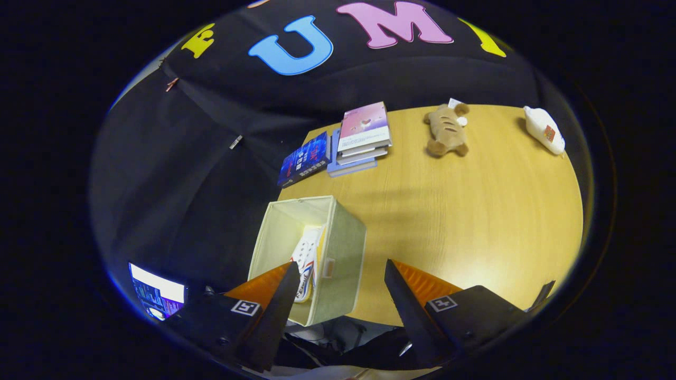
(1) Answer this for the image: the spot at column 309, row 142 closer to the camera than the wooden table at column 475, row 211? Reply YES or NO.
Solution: NO
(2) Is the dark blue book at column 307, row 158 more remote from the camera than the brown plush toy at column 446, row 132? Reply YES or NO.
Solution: YES
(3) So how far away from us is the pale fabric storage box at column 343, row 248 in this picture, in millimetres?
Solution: around 315mm
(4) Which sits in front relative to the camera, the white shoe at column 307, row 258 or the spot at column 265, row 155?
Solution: the white shoe at column 307, row 258
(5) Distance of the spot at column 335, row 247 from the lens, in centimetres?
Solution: around 28.9cm
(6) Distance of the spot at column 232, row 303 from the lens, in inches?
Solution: around 2.4in
